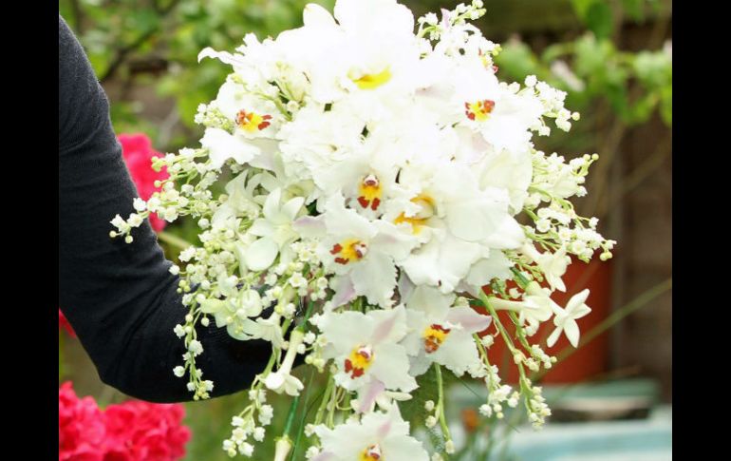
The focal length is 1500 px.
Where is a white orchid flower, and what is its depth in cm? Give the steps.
Position in the image: (367, 348)
Edge pixels: (319, 316), (416, 383)
Apparent size = √((416 − 319)² + (383 − 316)²) = 118 px
Actual size ≈ 7.6 cm
Depth = focal length × actual size / apparent size = 1500 × 7.6 / 118 = 96.6 cm
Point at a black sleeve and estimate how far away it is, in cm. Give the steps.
Position in the image: (119, 269)
Edge pixels: (59, 15), (178, 400)
Apparent size = √((178 − 59)² + (400 − 15)²) = 403 px
Actual size ≈ 31.8 cm
Depth = focal length × actual size / apparent size = 1500 × 31.8 / 403 = 118.4 cm
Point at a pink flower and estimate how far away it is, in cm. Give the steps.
Position in the image: (142, 168)
Edge pixels: (132, 134), (160, 230)
Apparent size = √((160 − 132)² + (230 − 134)²) = 100 px
Actual size ≈ 10.7 cm
Depth = focal length × actual size / apparent size = 1500 × 10.7 / 100 = 160.5 cm
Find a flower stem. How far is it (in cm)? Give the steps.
Position in the image: (441, 402)
Edge pixels: (437, 363), (446, 439)
Apparent size = √((446 − 437)² + (439 − 363)²) = 77 px
Actual size ≈ 5.1 cm
Depth = focal length × actual size / apparent size = 1500 × 5.1 / 77 = 99.4 cm
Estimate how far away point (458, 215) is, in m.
0.981
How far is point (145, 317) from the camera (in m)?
1.204
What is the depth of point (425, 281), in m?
0.973
